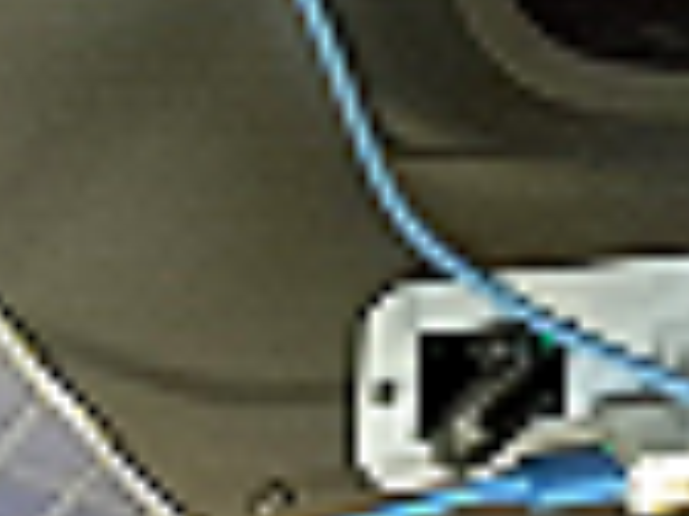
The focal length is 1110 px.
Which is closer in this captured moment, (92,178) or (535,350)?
(92,178)

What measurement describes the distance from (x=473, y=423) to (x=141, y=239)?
0.263 ft

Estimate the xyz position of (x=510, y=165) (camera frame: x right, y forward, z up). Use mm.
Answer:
(36, 236, 20)

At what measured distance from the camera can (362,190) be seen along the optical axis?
0.760ft

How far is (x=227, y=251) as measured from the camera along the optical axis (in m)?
0.231

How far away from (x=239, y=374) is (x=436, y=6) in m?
0.088

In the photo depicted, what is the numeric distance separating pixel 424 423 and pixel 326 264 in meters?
0.046

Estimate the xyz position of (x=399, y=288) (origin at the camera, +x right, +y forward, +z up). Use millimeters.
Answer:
(13, 243, -7)

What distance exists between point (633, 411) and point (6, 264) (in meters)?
0.143

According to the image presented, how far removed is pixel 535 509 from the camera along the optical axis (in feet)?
0.890

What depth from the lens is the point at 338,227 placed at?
23.4 cm

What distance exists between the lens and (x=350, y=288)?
0.789 ft

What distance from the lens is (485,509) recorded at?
0.873ft

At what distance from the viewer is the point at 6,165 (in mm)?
211

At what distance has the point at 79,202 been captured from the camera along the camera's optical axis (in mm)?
218

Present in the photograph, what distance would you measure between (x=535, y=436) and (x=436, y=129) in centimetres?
8.2

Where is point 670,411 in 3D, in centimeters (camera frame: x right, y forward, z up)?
(7.8, 25.8, -3.7)

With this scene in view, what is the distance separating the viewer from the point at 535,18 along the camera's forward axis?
0.219 m

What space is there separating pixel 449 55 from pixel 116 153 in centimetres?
6.6
